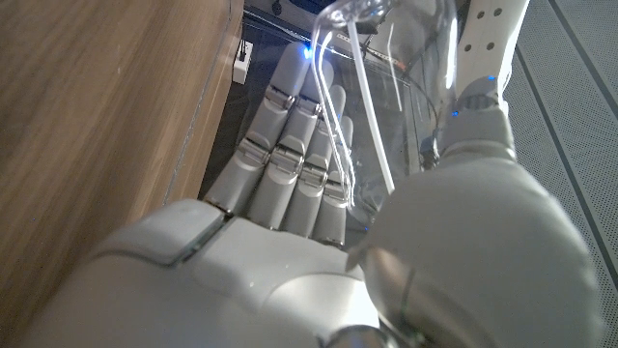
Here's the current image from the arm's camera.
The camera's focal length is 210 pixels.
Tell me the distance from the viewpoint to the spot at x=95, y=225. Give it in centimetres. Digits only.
21.8
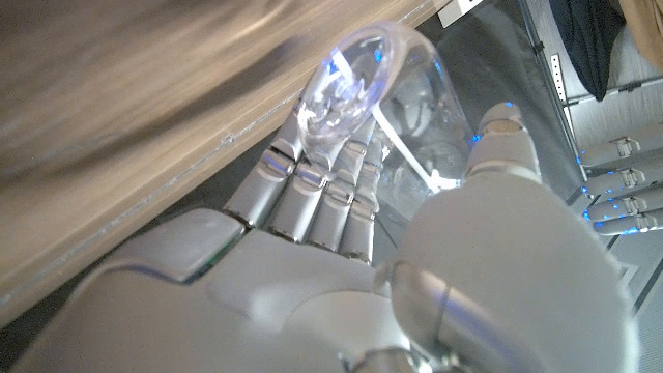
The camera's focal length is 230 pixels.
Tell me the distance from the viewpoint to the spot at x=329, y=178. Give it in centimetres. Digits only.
11.6
